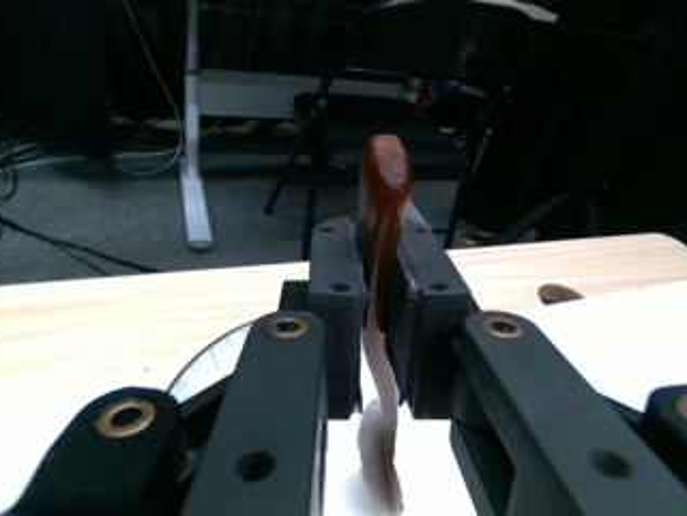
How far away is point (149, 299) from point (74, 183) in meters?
1.41

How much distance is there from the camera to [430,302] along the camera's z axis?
0.08 metres

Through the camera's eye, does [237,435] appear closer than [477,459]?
Yes

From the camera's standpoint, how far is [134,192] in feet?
5.00

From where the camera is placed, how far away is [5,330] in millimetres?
280

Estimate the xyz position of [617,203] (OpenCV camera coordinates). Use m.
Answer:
(0.736, -0.147, 1.257)

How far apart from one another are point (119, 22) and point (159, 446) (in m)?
1.84

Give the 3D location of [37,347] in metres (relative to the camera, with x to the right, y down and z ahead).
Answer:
(-0.184, 0.054, 0.276)

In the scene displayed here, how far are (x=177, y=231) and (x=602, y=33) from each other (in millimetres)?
1232

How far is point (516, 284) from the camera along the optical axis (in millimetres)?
422

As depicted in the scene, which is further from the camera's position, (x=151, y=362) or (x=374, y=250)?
(x=151, y=362)

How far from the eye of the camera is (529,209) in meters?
1.48

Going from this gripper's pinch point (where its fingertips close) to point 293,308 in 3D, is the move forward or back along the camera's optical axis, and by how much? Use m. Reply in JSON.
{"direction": "back", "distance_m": 0.021}

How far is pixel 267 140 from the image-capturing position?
2006mm

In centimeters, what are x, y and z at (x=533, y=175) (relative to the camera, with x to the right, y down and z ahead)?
(56.7, -24.8, 139.9)

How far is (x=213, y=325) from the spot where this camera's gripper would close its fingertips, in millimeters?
228

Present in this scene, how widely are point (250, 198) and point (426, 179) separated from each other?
27.98 inches

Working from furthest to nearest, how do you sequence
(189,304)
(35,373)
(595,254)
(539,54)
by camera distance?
1. (539,54)
2. (595,254)
3. (189,304)
4. (35,373)

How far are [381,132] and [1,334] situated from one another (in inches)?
40.04

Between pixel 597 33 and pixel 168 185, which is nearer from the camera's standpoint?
pixel 597 33

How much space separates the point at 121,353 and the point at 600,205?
4.437 feet

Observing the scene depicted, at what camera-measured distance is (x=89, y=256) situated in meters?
1.25

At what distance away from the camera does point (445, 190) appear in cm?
185.9

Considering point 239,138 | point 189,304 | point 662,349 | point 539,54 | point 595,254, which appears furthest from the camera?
point 239,138

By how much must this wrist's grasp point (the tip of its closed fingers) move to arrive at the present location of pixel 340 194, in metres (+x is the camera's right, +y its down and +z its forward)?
(-0.021, -0.242, 1.613)

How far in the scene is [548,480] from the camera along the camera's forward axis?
0.05m

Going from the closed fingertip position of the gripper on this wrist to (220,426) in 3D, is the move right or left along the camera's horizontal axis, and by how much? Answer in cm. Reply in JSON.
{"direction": "left", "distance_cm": 2.3}
